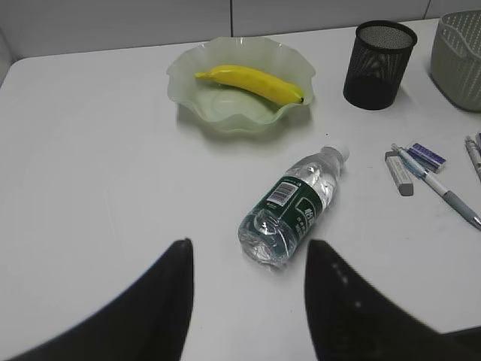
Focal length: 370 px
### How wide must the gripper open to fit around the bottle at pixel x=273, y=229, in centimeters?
5.4 centimeters.

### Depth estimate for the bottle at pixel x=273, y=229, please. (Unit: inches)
13.8 inches.

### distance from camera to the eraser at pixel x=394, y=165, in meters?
0.468 meters.

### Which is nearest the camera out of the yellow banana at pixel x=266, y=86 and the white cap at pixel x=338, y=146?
The white cap.

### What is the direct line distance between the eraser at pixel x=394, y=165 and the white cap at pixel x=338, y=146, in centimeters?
7.6 centimeters.

